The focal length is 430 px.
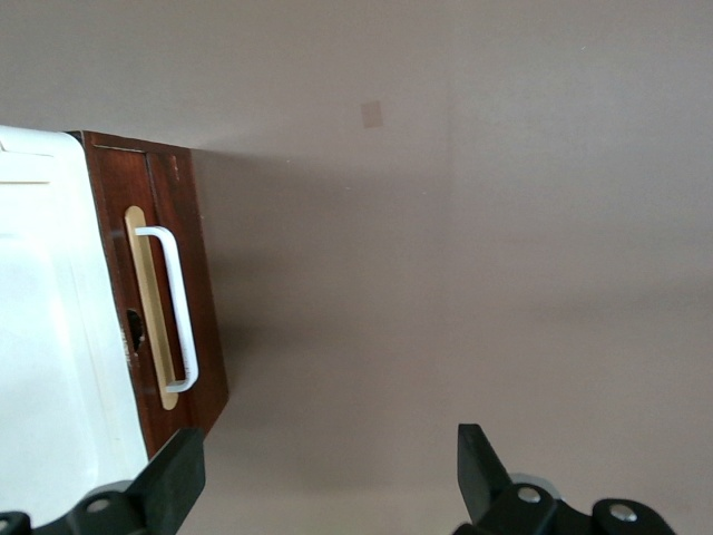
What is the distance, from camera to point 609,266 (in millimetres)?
559

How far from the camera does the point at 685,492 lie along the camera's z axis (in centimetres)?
63.3

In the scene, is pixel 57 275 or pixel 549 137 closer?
pixel 57 275

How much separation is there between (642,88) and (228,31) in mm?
493

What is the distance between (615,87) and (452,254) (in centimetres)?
27.3

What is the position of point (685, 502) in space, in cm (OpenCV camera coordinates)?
(48.1, 33.7, 63.7)

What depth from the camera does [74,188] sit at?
33.1cm

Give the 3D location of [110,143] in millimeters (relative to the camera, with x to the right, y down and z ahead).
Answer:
(-219, -115, 378)

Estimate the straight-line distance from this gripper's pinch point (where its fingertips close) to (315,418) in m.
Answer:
0.485

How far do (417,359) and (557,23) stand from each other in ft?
1.458

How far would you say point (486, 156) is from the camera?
1.743ft

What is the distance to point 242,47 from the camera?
509 mm

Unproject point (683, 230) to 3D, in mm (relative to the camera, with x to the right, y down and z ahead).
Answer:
(412, -55, 546)

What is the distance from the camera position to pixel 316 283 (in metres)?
0.574

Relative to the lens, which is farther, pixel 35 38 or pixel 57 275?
pixel 35 38

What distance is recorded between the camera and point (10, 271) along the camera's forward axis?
10.65 inches

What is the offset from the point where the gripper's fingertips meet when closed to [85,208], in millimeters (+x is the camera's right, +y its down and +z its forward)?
(-206, -104, 178)

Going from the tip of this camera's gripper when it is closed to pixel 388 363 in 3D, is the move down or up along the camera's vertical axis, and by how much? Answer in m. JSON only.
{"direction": "down", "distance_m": 0.072}

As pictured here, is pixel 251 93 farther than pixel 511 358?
No

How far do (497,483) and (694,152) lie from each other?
1.941ft

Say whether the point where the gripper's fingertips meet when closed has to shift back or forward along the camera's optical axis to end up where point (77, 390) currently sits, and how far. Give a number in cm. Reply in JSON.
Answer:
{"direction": "forward", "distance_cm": 15.6}

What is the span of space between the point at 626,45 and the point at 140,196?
0.563m

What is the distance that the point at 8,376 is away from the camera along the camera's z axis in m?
0.265

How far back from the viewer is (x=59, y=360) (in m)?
0.305

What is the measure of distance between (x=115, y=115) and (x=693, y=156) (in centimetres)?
71.2
